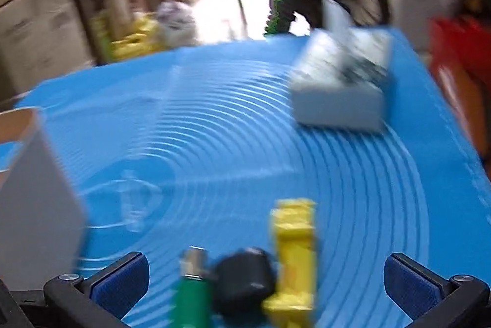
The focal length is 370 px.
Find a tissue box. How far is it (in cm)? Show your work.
Position in the image: (327, 97)
Edge pixels: (291, 73), (387, 82)
Span in pixels = √((387 − 291)² + (82 − 73)²) = 96 px
Actual span ≈ 9.1 cm
Distance from the camera = focal length × actual span / span in pixels = 370 × 9.1 / 96 = 35.1 cm
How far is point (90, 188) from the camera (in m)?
0.34
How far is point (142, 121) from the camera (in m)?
0.42
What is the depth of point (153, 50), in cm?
150.4
